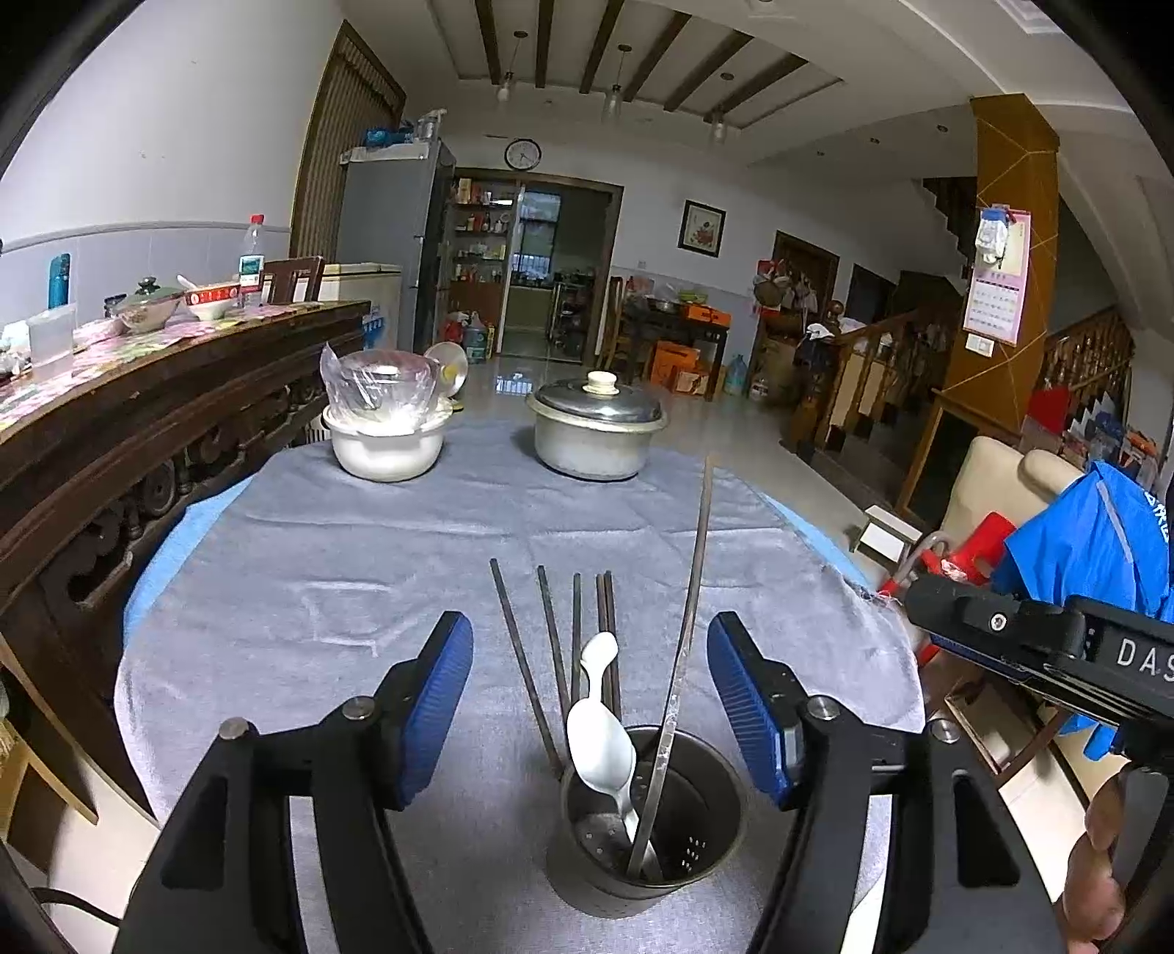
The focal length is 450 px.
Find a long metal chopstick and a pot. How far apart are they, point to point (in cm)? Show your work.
Long metal chopstick: pixel (662, 746), depth ≈ 18.1 cm
Pot: pixel (593, 428), depth ≈ 58.9 cm
Difference across the image ≈ 21.0 cm
Depth difference = 58.9 − 18.1 = 40.8 cm
Distance = √(difference across the image² + depth difference²) = √(21.0² + 40.8²) = 45.9 cm
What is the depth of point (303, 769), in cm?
6.0
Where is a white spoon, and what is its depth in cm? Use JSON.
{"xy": [601, 647], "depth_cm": 35.3}
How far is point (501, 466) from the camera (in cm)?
65.0
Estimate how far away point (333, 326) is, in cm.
73.9
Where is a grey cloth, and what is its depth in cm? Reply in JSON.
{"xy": [323, 577], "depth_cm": 36.9}
